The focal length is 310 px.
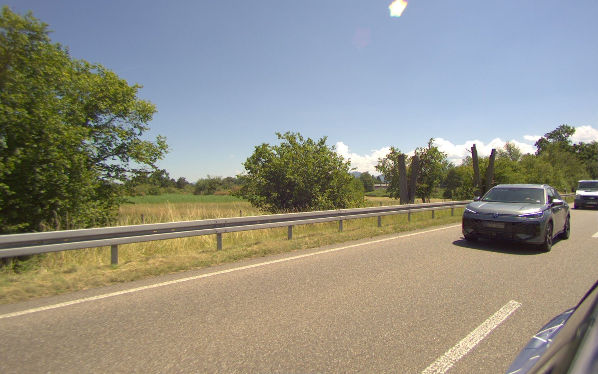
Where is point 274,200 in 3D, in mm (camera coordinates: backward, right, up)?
(-14204, -958, -747)

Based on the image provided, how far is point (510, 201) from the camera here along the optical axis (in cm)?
794

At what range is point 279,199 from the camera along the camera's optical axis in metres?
15.0

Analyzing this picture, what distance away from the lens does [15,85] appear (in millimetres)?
8320

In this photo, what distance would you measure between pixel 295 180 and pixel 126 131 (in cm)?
656

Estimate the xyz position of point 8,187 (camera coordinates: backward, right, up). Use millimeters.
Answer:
(-6956, -6452, -92)

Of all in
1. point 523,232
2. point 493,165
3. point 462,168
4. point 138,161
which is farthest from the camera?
point 462,168

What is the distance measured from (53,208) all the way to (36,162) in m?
1.13

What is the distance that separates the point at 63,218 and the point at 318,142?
35.2 feet

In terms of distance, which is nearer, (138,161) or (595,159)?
(138,161)

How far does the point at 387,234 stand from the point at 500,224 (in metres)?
2.82

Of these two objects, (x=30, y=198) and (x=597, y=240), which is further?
(x=597, y=240)

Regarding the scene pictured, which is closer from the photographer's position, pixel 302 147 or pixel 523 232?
pixel 523 232

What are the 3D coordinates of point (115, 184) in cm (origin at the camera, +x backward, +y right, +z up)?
(-1074, -623, -2)

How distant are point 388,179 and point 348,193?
31463 millimetres

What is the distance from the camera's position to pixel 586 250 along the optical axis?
23.1 feet

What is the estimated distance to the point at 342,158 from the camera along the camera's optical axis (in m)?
16.7

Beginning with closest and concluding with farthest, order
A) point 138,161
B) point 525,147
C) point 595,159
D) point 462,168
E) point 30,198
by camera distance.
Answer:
1. point 30,198
2. point 138,161
3. point 462,168
4. point 525,147
5. point 595,159

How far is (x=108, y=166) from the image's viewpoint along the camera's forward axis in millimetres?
10520

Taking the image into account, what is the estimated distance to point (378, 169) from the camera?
46093 mm

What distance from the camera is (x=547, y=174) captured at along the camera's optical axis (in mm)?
45718

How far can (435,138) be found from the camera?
138 ft

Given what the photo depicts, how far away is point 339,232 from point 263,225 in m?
2.52
